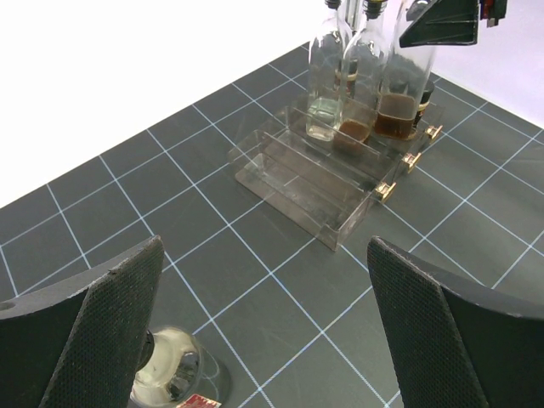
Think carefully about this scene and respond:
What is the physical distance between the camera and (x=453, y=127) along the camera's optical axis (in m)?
0.628

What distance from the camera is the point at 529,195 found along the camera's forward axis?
0.534 m

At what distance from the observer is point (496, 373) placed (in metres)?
0.068

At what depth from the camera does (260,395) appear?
0.400 meters

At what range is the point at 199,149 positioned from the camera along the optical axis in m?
0.636

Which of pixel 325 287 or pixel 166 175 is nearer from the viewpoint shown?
pixel 325 287

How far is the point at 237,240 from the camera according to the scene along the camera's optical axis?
520 mm

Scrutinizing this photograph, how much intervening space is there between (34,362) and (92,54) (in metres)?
0.603

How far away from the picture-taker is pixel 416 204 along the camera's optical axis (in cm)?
53.8

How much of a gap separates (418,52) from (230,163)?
0.342 metres

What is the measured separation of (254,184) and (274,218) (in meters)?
0.079

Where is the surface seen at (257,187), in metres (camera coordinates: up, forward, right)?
(0.031, 0.574, -0.025)

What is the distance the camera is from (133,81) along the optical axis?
2.007 feet

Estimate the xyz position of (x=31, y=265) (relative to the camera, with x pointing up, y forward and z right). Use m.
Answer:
(-0.094, 0.517, -0.379)

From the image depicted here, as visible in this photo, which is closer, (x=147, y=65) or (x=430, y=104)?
(x=147, y=65)

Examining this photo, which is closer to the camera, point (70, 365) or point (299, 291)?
point (70, 365)

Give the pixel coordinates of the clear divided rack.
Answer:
(310,182)
